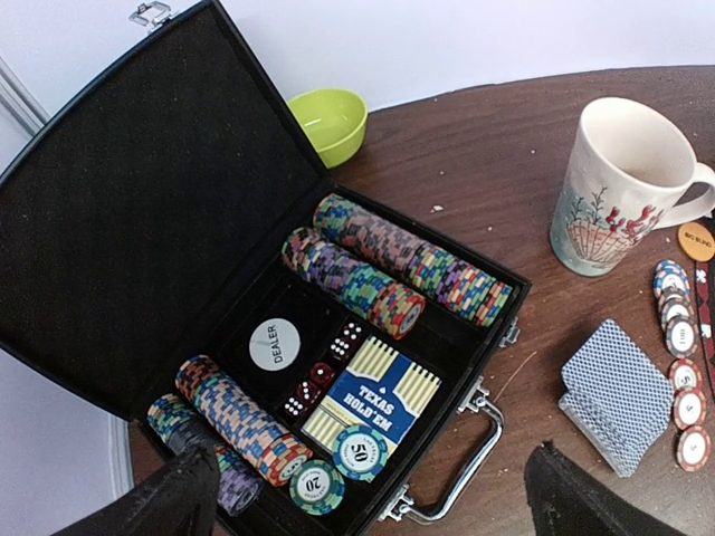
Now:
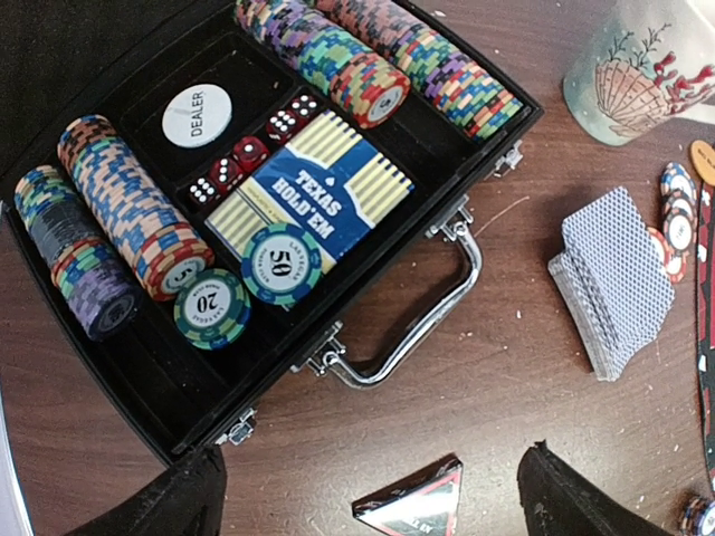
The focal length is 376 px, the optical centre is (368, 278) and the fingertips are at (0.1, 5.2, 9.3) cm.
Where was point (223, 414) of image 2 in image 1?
out of view
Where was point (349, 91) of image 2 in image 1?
[381, 319]
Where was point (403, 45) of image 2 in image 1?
[413, 268]
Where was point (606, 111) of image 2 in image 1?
[584, 257]
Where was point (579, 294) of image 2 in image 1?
[585, 421]
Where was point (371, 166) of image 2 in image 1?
[409, 374]
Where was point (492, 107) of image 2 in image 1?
[487, 304]
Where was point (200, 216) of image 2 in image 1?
[296, 426]
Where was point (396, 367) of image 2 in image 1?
[454, 503]
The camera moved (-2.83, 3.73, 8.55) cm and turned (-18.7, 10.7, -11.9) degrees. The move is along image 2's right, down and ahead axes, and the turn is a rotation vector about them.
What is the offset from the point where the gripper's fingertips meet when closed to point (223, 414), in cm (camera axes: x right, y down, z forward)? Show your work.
In image 1: out of view, so can't triangulate
Depth by eye ≈ 15.8 cm
Right of the camera ≈ -6.7 cm
Down from the camera ≈ 6.3 cm
From the fingertips = (right, down, depth) - fingertips = (-6.7, 6.3, 15.8) - (0.1, 5.2, 9.3) = (-6.8, 1.1, 6.5) cm
Would the fingertips close on that exact spot? no
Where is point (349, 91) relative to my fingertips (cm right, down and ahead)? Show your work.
In image 1: (381, 319)
Lens distortion: too large to triangulate
Depth by eye ≈ 18.5 cm
Right of the camera ≈ -1.0 cm
Down from the camera ≈ -10.1 cm
From the fingertips = (right, down, depth) - fingertips = (-1.0, -10.1, 18.5) - (0.1, 5.2, 9.3) = (-1.1, -15.3, 9.2) cm
Would the fingertips close on that exact spot? no
